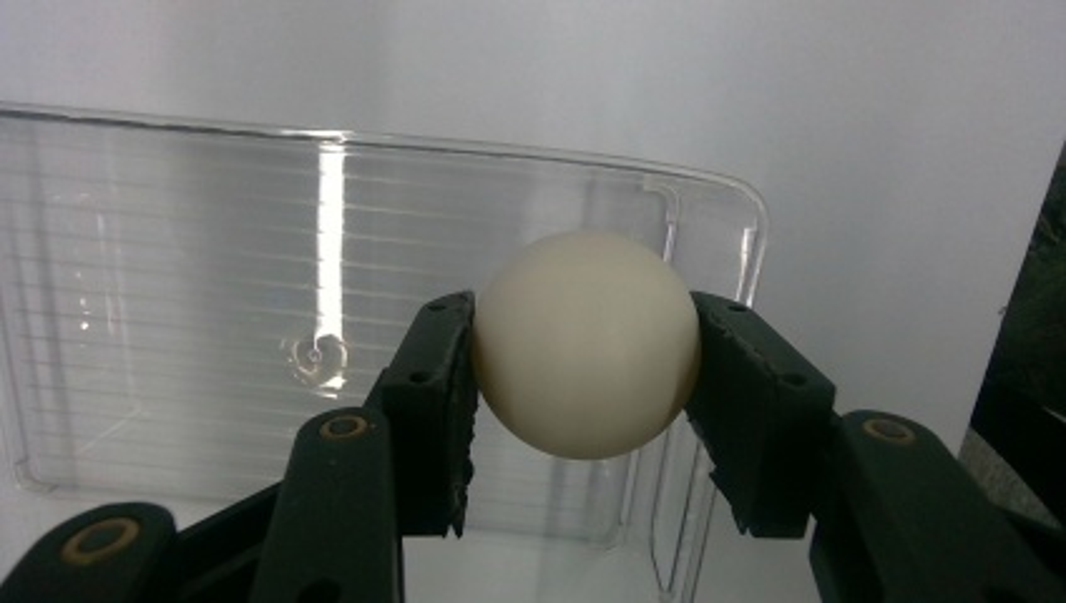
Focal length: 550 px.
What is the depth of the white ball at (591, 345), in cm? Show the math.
True size: about 3.3 cm
Edges: (473, 345), (697, 345)
Apparent size = 697 - 473 = 224 px
Depth = focal length * true size / apparent size = 550 * 3.3 / 224 = 8.1 cm
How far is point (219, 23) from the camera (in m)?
0.182
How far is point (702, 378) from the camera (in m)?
0.083
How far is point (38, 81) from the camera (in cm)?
18.8
